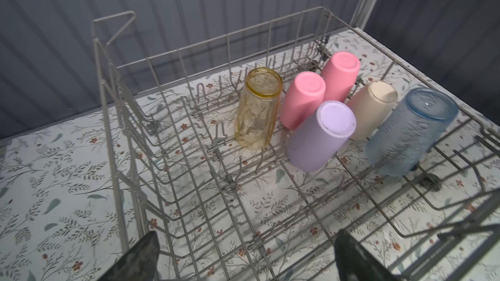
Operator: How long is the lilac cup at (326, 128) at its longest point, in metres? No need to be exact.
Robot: About 0.14 m
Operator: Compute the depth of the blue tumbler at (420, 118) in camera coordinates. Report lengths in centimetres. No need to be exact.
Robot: About 29 cm
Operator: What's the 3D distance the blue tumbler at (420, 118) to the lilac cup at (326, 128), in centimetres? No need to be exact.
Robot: About 14 cm
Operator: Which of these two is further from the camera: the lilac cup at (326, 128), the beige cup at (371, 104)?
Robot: The beige cup
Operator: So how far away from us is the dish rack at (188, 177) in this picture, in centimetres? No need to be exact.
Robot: About 42 cm
